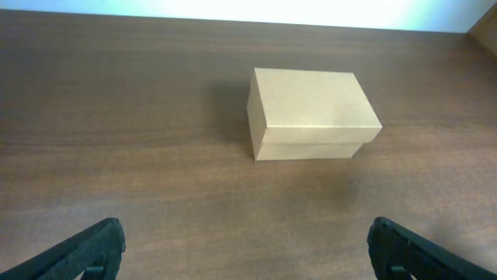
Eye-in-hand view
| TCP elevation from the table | 28.8 cm. |
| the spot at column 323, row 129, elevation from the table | 9.9 cm. |
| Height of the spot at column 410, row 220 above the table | 0.0 cm. |
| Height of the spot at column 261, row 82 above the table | 10.3 cm. |
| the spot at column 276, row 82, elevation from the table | 10.3 cm. |
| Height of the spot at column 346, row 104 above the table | 10.4 cm. |
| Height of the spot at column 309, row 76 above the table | 10.3 cm. |
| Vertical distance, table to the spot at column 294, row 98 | 10.4 cm. |
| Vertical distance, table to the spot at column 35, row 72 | 0.0 cm. |
